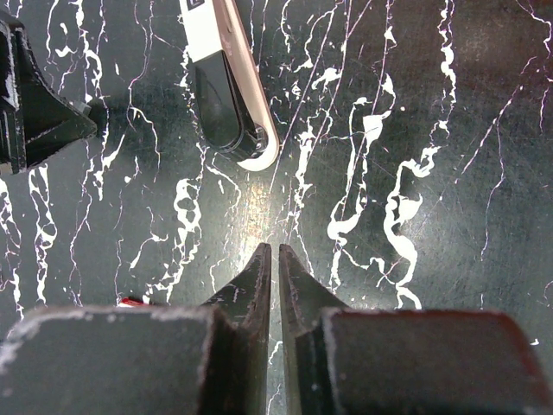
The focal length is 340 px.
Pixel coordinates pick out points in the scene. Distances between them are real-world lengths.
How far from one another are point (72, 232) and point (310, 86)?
0.258 meters

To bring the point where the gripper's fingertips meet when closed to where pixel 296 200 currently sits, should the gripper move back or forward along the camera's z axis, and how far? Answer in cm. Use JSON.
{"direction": "forward", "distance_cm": 10.8}

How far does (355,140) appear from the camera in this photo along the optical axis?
24.2 centimetres

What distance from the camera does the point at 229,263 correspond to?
27.7 centimetres

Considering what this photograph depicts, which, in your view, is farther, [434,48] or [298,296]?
[434,48]

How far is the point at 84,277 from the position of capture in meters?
0.321

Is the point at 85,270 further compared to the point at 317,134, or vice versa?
the point at 85,270

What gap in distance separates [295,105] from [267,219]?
3.49 inches

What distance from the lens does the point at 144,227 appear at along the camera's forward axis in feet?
0.975

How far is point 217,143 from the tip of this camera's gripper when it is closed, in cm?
9.0

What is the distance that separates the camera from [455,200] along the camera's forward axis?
227mm

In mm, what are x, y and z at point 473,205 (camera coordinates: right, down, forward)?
(129, -4, 224)

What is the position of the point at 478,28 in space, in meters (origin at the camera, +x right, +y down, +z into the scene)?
(0.127, -0.117, 0.215)

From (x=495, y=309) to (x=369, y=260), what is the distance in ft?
0.290

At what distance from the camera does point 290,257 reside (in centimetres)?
12.6

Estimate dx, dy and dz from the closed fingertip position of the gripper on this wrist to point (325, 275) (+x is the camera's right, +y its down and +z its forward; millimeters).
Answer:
(36, 29, 107)

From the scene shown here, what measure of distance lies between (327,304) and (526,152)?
0.204m

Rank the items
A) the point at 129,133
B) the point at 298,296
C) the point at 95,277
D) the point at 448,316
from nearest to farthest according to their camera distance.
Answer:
the point at 448,316 → the point at 298,296 → the point at 129,133 → the point at 95,277

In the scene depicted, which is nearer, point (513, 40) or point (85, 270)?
point (513, 40)

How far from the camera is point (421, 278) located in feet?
0.779

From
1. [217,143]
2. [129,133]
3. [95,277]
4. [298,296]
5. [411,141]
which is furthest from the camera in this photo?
[95,277]

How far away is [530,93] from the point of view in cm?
21.0

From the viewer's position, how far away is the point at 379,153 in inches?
9.37

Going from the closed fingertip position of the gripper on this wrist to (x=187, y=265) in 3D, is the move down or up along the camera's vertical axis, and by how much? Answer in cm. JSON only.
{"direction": "down", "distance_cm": 2.7}

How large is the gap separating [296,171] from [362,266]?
0.085 meters

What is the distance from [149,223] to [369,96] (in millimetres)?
207

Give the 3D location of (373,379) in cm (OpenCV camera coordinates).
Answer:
(1.1, 2.0, 4.0)
